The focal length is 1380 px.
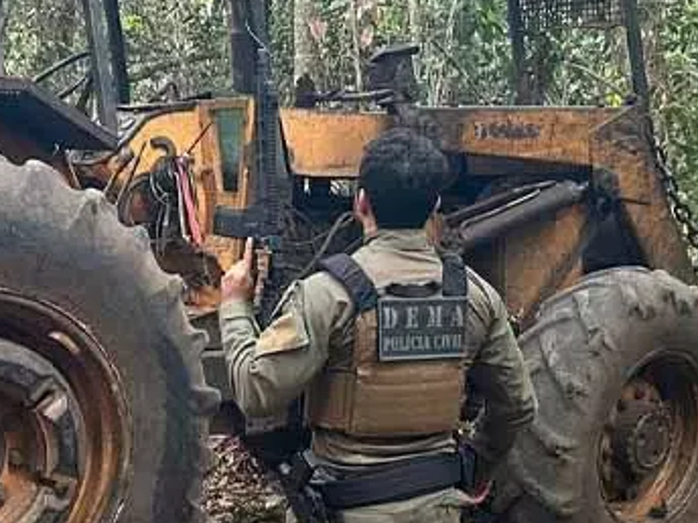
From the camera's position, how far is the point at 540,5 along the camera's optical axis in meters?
6.48

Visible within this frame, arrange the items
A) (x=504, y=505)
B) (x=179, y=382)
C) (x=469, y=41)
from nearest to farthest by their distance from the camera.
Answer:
(x=179, y=382)
(x=504, y=505)
(x=469, y=41)

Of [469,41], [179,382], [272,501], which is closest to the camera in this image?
[179,382]

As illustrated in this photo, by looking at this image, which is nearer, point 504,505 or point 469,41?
point 504,505

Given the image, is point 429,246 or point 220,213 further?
point 220,213

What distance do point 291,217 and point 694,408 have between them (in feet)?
5.80

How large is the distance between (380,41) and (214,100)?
24.1 feet

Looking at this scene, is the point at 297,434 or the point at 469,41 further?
the point at 469,41

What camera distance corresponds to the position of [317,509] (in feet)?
9.91

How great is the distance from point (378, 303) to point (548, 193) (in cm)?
276

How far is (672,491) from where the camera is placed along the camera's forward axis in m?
5.31

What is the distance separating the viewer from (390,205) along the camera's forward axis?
318 centimetres

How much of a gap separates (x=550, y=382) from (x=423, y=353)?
1868 mm

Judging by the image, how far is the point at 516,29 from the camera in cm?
649

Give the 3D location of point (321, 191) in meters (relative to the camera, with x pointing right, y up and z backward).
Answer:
(-0.11, 0.27, -5.39)

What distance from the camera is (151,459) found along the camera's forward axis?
367 centimetres

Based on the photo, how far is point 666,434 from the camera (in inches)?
208

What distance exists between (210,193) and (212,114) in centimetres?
29

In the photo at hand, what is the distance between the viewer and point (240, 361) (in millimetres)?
3074

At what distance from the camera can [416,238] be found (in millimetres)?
3237

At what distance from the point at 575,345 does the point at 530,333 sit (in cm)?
19

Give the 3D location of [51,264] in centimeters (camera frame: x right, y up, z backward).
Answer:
(-77, -1, -354)

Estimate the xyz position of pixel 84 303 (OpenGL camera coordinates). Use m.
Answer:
(-0.69, -0.11, -3.59)
